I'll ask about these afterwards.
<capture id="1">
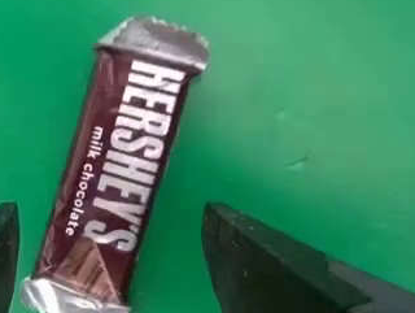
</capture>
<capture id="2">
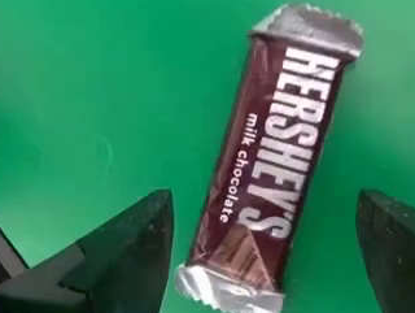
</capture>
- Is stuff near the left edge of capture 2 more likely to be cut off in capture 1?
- Yes.
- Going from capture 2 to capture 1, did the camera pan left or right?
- Right.
